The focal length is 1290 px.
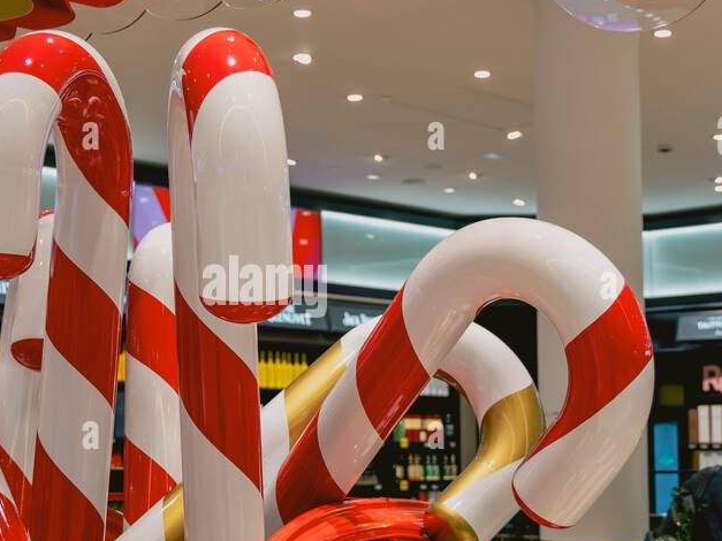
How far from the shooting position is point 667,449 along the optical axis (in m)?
12.8

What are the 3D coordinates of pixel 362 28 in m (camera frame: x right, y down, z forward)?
(0.00, -1.31, 7.05)

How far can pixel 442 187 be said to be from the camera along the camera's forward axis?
444 inches

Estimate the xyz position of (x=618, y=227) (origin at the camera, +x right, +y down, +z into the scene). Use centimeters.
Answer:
(117, -19, 600)

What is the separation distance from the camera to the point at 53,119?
6.94ft

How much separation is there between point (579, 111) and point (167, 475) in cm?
390

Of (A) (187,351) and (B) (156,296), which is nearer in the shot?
(A) (187,351)

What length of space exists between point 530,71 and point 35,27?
5.50m

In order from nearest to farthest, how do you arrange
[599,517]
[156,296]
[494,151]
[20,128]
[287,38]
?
[20,128]
[156,296]
[599,517]
[287,38]
[494,151]

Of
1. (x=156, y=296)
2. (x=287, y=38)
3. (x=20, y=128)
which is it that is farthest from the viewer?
(x=287, y=38)

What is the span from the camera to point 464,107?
8.77 metres

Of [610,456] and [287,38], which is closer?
[610,456]

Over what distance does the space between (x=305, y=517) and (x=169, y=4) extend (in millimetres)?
1394

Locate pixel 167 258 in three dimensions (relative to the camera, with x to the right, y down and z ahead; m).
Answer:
(-0.44, -0.03, 2.89)

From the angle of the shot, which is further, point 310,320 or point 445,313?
point 310,320

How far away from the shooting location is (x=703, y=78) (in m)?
8.17

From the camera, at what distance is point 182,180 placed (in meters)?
2.24

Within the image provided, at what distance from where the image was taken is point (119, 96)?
2.47 metres

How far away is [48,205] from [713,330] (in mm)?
6153

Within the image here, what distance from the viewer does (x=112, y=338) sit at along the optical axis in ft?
8.00

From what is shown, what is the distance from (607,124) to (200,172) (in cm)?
438

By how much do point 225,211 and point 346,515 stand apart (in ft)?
2.15

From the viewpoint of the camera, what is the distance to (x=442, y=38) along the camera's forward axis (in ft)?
24.0
